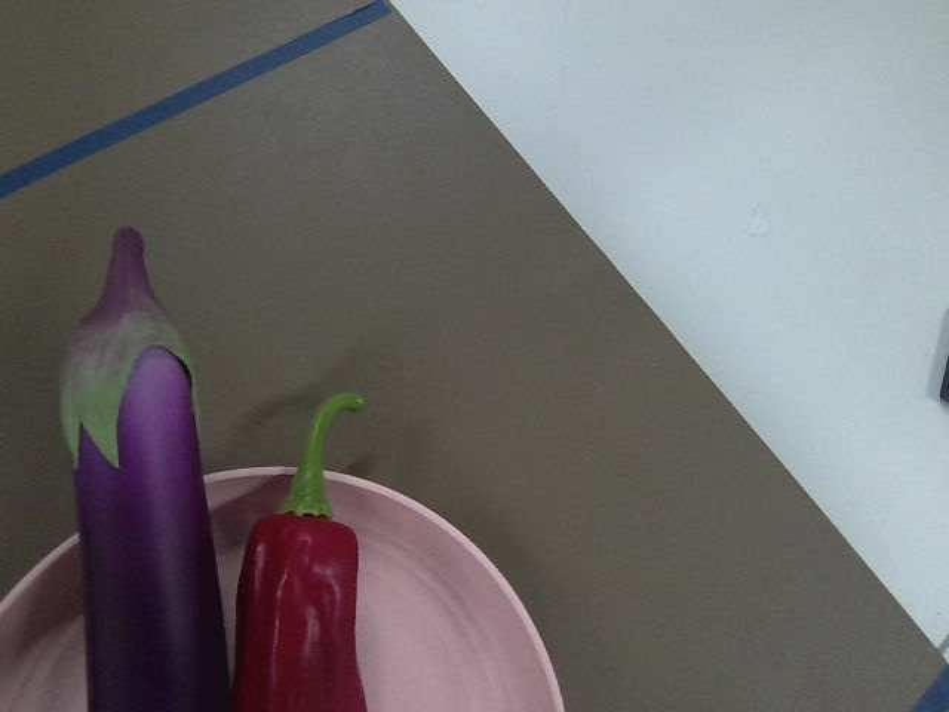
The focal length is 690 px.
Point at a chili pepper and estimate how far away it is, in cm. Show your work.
Position in the image: (298, 666)
Edge pixels: (245, 552), (358, 552)
Span in the image = 358 - 245 = 113 px
Real span: about 3.4 cm
Distance from the camera = focal length * real span / span in the image = 690 * 3.4 / 113 = 20.8 cm
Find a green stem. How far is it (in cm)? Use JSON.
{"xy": [307, 488], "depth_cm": 22.5}
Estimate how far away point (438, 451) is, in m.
0.28
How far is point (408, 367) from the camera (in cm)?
28.8
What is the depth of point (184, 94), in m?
0.31
